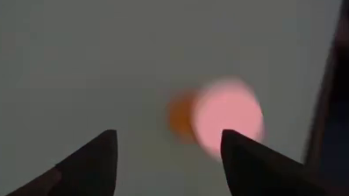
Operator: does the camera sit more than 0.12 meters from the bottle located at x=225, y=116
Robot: Yep.
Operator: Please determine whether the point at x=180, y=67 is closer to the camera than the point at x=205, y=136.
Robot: Nope.
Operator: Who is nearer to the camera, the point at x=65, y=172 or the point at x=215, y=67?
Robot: The point at x=65, y=172.
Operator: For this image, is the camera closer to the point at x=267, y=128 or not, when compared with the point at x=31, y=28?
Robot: Nope.
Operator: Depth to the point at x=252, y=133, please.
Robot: 0.197 meters.
